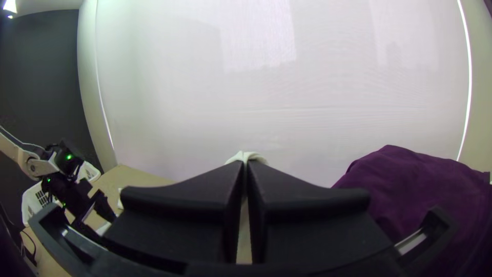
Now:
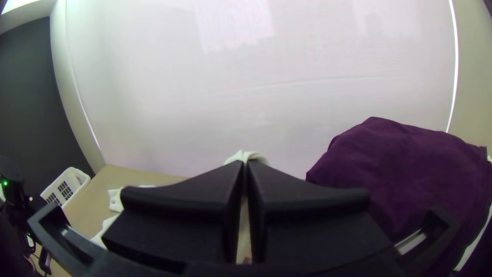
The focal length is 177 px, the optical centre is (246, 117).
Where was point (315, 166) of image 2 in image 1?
[335, 186]
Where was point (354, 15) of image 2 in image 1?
[377, 46]
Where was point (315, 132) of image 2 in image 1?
[331, 157]
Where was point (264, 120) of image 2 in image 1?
[284, 141]
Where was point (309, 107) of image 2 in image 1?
[328, 133]
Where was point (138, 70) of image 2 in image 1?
[164, 77]
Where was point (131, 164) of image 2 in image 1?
[143, 169]
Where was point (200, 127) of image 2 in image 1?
[219, 142]
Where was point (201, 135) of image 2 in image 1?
[220, 150]
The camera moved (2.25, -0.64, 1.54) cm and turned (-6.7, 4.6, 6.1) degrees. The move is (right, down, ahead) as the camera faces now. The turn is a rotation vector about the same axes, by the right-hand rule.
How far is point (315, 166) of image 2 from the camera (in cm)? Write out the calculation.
In image 1: (335, 186)
Lens distortion: too large to triangulate
Depth by eye ≈ 21.1 cm
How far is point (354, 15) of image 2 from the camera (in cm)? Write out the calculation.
In image 1: (377, 46)
Lens distortion: too large to triangulate
Depth by eye ≈ 32.9 cm
